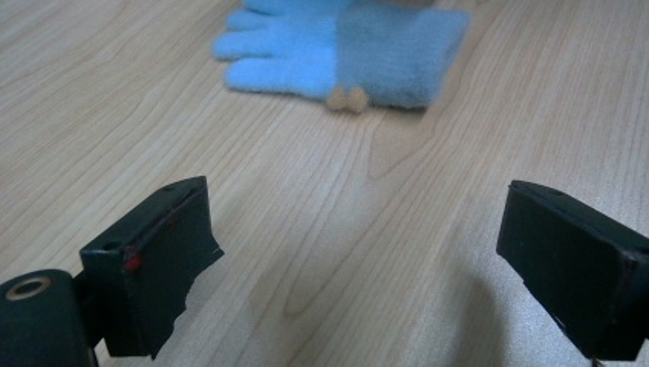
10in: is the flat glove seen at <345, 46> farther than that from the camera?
nope

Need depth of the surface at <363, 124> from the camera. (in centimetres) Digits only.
14.6

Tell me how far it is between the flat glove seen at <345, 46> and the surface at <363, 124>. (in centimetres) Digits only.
4.0

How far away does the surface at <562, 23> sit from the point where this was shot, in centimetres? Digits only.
16.5

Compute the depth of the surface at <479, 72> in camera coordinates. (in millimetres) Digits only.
154

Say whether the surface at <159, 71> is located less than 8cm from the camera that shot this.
nope

